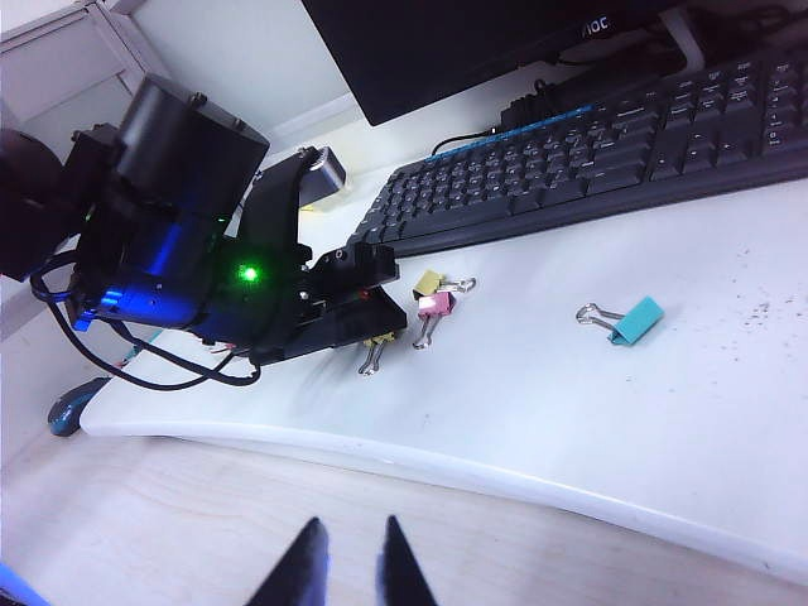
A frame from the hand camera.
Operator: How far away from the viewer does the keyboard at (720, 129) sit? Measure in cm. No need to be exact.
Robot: 37
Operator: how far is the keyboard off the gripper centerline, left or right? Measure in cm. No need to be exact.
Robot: 20 right
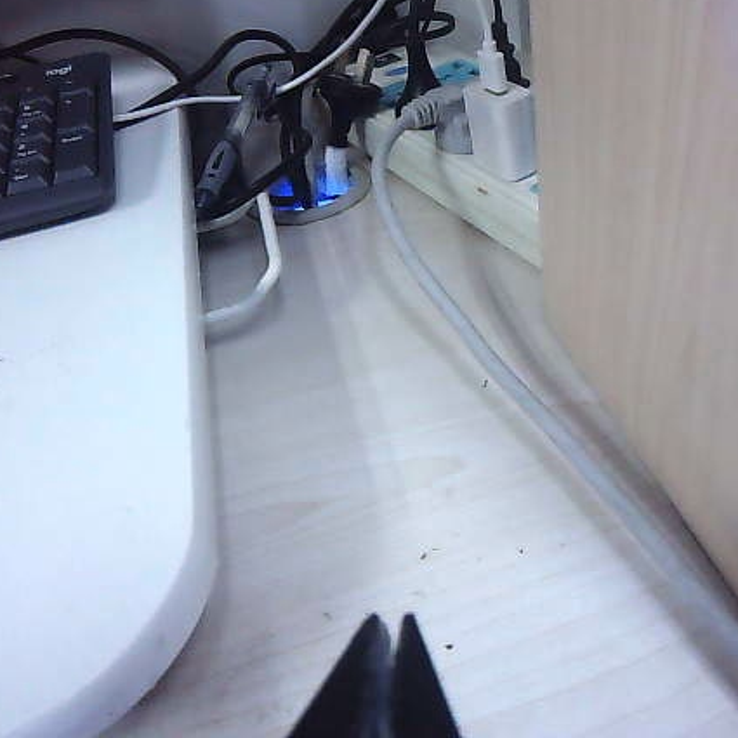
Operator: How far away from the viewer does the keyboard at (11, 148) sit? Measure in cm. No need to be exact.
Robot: 36
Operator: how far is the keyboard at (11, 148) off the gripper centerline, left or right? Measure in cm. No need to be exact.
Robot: 21 left
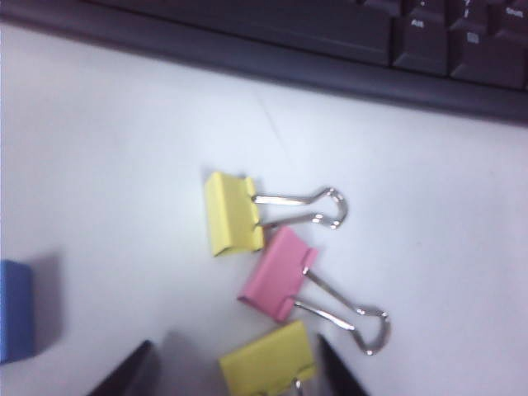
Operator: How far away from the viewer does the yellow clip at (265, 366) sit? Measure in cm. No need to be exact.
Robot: 10
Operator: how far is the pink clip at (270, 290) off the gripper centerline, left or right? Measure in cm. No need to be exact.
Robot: 1 right
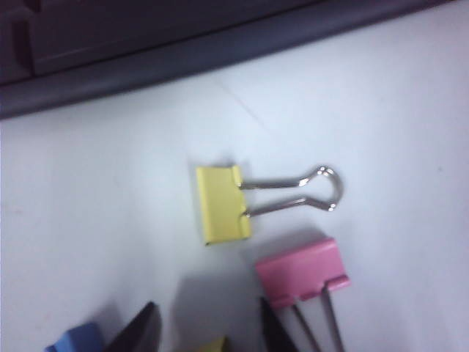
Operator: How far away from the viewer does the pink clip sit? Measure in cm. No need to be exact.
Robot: 9
